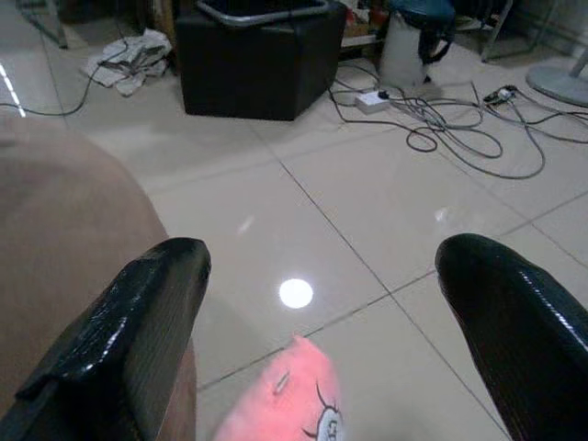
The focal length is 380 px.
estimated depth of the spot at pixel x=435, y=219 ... 1.08 metres.
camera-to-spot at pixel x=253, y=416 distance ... 0.37 metres.
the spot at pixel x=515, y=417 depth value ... 0.07 metres.
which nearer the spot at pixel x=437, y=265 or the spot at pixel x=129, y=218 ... The spot at pixel x=437, y=265.
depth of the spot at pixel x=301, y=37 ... 1.14 metres.
